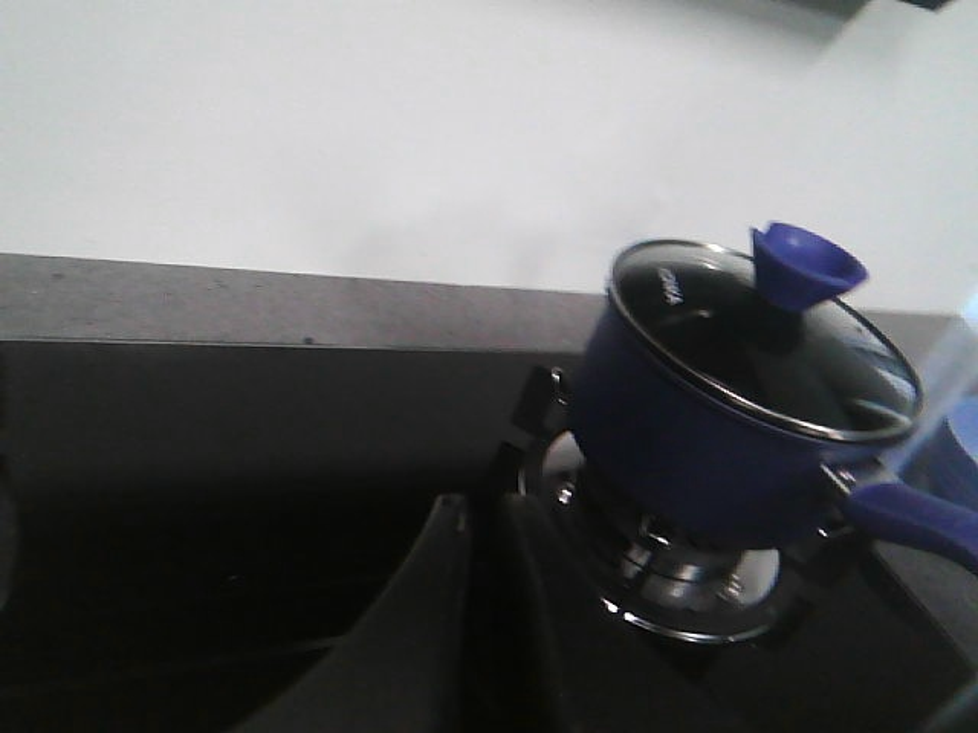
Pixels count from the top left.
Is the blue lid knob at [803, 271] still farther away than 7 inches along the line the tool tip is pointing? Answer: yes
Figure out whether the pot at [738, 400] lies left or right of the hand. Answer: right
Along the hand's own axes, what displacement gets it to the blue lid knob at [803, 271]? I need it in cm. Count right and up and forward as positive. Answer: +14.7, -2.2, +23.7
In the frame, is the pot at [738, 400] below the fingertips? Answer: no
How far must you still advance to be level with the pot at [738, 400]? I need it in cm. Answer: 19.4
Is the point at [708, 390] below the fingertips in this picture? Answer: no
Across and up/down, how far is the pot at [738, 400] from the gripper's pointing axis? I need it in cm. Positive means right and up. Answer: +10.9, -6.7
